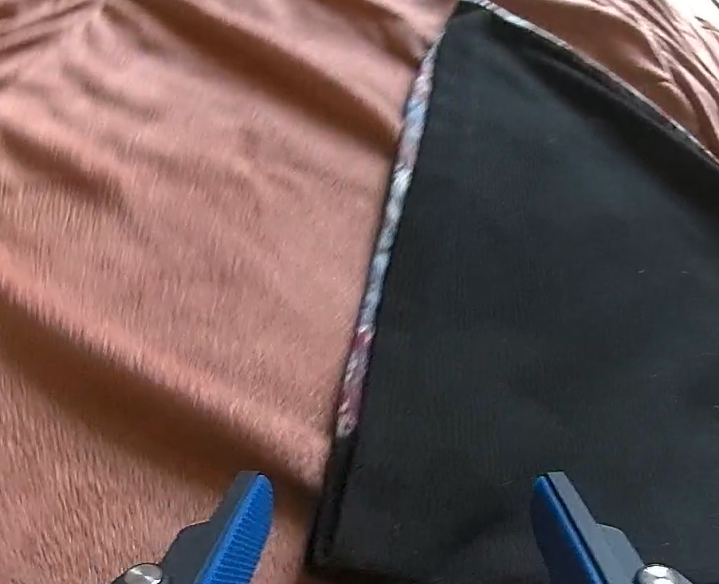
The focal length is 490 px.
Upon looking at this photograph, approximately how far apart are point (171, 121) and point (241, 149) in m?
0.033

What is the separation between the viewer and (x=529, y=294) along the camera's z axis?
0.601 feet

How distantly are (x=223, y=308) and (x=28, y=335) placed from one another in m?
0.065

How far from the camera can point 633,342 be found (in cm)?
18.8

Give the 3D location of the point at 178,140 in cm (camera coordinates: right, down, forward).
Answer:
(-7.1, -6.0, 17.7)

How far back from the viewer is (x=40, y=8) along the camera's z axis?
0.616ft

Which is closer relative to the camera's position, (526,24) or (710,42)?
(526,24)

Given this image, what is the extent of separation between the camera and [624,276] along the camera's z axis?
20.6cm

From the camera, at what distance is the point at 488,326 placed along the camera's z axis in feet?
0.561

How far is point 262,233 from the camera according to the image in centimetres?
16.9

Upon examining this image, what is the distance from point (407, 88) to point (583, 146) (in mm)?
103

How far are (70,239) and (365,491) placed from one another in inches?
4.92

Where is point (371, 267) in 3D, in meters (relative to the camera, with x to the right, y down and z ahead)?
(0.004, -0.009, 0.177)

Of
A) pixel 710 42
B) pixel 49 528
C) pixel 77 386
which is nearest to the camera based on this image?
pixel 49 528

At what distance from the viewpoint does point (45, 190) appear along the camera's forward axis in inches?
5.90

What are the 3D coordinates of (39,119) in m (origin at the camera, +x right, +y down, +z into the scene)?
(-0.132, -0.074, 0.162)

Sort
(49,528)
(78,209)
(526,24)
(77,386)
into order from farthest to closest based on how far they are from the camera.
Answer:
(526,24) → (78,209) → (77,386) → (49,528)

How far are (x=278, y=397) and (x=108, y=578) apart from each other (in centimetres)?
7.5

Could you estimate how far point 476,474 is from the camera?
14.1cm

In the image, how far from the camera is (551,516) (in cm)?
9.1

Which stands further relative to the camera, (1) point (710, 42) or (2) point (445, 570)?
(1) point (710, 42)

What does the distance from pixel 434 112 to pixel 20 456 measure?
0.702 ft

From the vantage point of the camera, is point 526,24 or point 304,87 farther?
point 526,24
